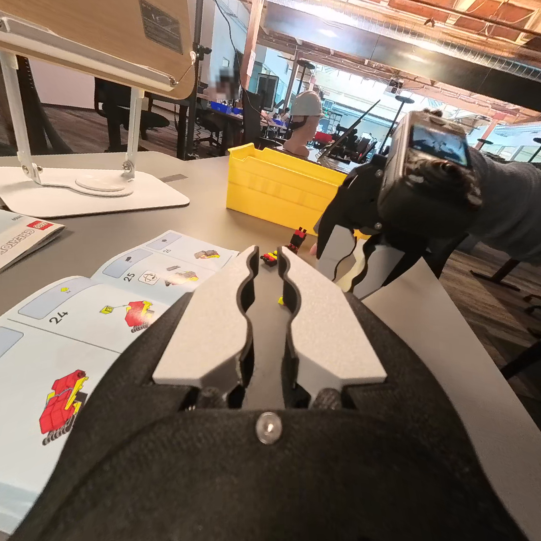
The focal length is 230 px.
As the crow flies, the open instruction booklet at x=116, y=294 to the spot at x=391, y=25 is 637 cm.
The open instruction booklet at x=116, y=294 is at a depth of 18 cm.
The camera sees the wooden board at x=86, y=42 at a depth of 26 cm.
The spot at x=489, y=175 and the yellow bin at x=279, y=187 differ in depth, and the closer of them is the spot at x=489, y=175.
